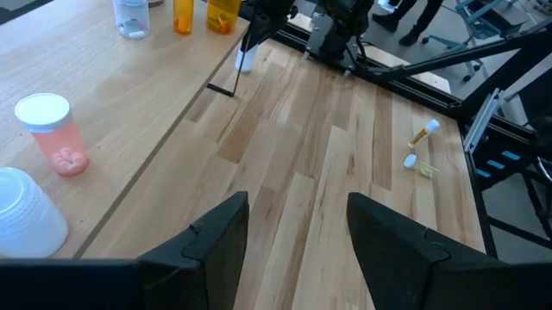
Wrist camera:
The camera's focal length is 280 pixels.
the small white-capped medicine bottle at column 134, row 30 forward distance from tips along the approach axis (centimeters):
24.5
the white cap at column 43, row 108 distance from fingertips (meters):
0.167
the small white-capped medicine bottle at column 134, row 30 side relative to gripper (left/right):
left
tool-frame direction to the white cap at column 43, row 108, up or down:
up
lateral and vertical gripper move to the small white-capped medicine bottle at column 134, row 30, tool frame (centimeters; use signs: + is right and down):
[-17.2, -8.4]
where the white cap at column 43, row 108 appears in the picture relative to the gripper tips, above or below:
above
